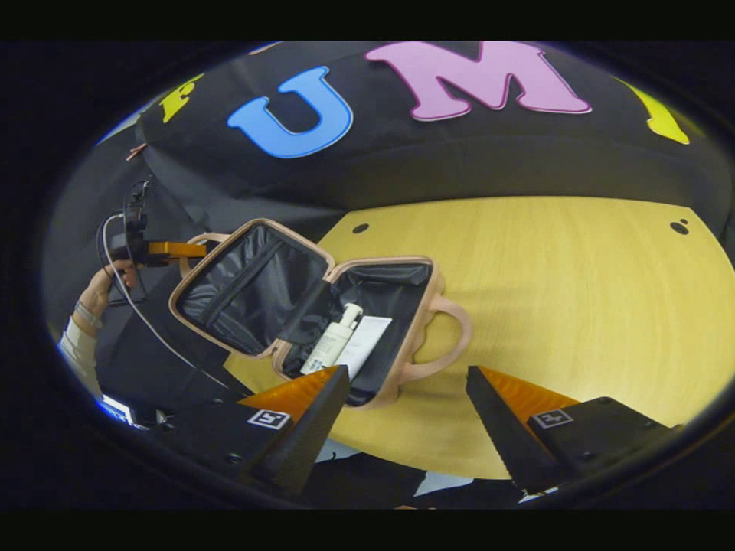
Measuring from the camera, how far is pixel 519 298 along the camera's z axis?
0.318 metres

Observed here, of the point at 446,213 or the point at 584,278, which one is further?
the point at 446,213

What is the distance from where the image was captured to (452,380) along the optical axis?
0.912 ft

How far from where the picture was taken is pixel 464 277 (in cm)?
41.3

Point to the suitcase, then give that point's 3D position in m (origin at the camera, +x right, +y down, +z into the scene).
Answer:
[400,306], at (0.058, 0.061, 0.402)

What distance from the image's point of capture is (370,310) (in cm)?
43.1

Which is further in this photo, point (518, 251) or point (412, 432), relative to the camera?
point (518, 251)

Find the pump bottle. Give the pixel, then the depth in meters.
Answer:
[330, 343], 0.399 meters

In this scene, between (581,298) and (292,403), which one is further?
(581,298)

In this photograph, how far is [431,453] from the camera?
207 millimetres

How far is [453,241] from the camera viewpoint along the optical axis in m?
0.492

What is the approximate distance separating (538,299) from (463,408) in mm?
229

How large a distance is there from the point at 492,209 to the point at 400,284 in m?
0.332

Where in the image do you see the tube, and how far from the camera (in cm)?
(362,344), 38.2 cm

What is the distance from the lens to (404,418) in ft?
0.879

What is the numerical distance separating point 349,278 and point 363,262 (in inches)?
2.01

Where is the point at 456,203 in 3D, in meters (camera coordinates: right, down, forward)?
(0.237, -0.230, 0.577)

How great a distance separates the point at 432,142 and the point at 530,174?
0.814 ft

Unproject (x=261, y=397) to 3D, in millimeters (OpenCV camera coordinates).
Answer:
(-58, 68, 92)

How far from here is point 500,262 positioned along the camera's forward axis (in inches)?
15.42
